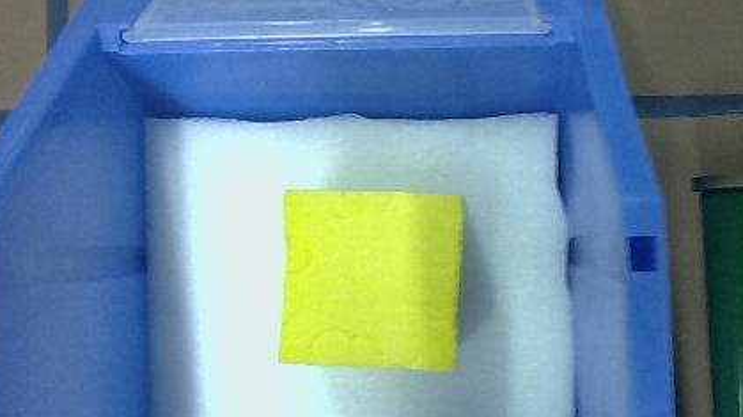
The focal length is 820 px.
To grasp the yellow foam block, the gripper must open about 5.7 cm.
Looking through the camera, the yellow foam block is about 27.2 cm away.
